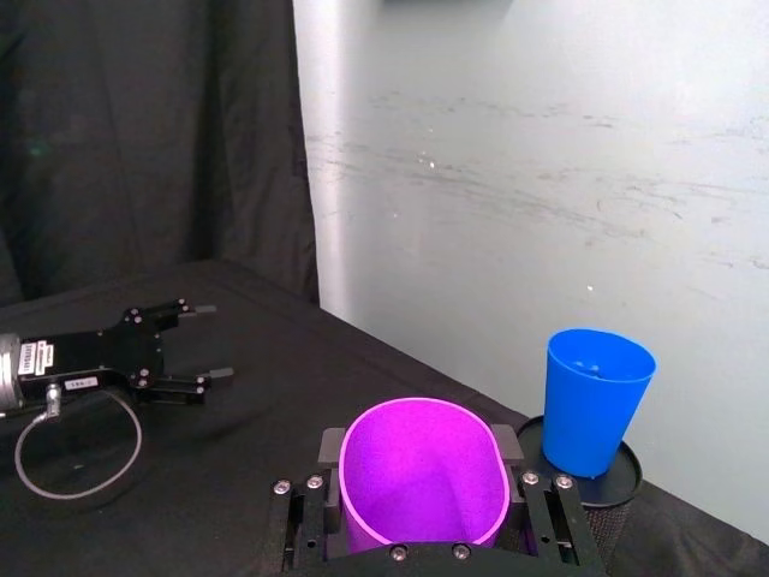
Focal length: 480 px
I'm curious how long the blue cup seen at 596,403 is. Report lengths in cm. 9.5 centimeters.
